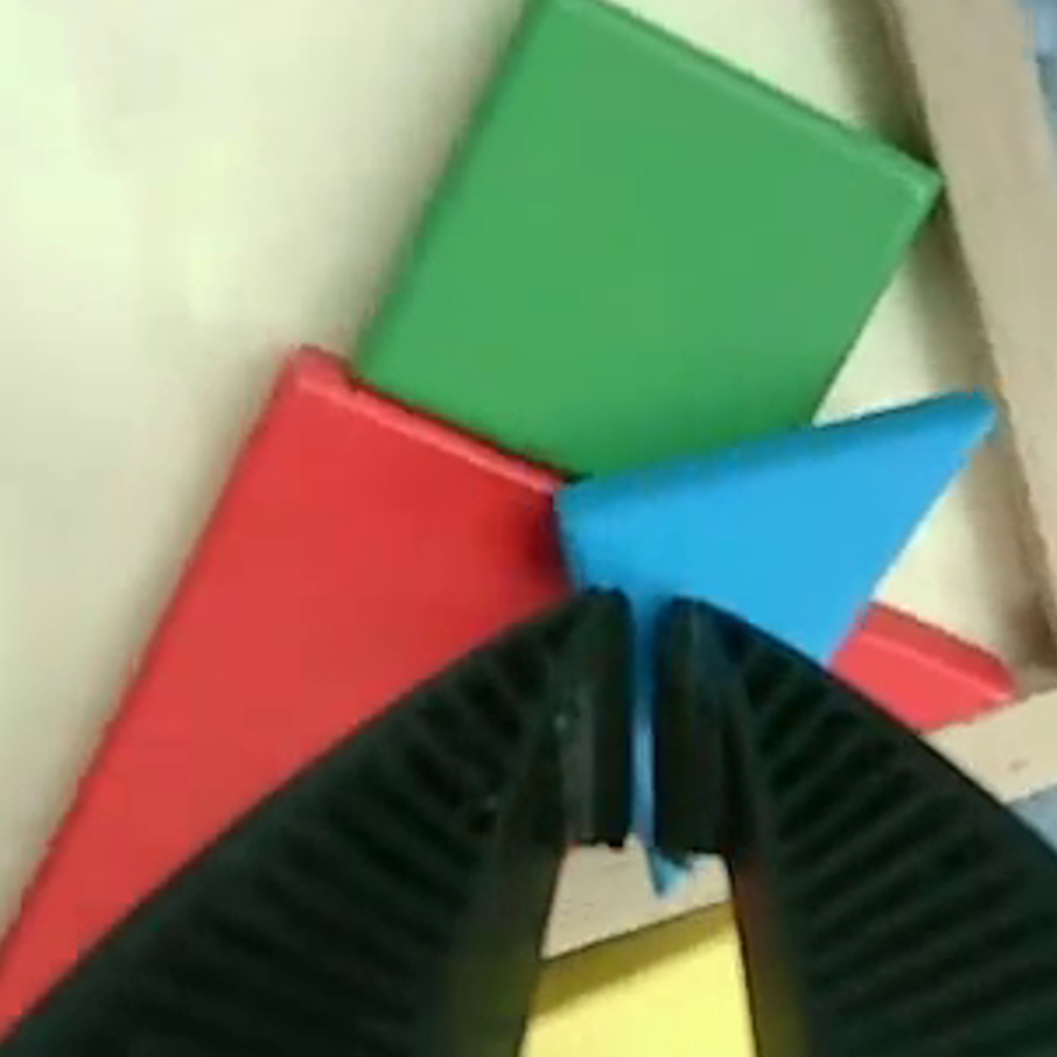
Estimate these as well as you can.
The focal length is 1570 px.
The blue triangle at (782, 533) is the target; the vertical direction the green square needs to travel in the image is down.
For the red triangle at (379, 544) to get to the green square, it must be dragged across the image to the right.
Moving the red triangle at (379, 544) over to the blue triangle at (782, 533) requires a horizontal shift in the frame to the right.
In this shot, the vertical image direction of the red triangle at (379, 544) with respect to the green square is down.
